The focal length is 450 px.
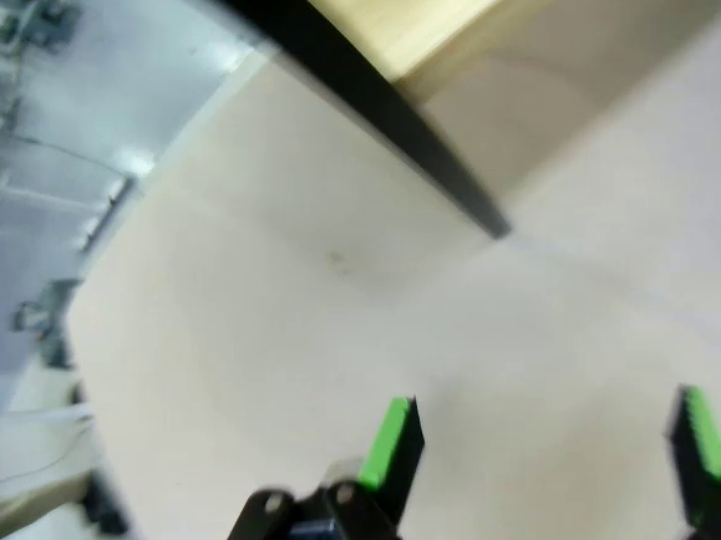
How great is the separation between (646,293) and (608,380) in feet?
0.17

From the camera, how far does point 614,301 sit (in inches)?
8.18

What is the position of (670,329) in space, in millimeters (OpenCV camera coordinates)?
(165, 29, 198)

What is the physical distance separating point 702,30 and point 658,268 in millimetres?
185

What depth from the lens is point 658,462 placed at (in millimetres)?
188

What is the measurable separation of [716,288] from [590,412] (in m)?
0.10

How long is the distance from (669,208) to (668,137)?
4.4 cm

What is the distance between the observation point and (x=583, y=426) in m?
0.20

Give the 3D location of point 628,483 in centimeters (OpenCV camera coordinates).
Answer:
(14.3, 11.1, 19.0)

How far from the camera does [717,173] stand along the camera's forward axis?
0.20 m

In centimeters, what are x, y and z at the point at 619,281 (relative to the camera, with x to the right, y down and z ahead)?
(13.5, 0.5, 20.8)

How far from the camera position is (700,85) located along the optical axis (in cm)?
21.1

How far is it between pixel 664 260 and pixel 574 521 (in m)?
0.15

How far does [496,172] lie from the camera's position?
231 millimetres

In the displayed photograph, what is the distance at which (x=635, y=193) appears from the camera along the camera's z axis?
0.21 m

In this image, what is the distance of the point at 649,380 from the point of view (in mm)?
197

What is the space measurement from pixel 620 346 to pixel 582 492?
0.261 ft

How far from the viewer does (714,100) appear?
0.21 m
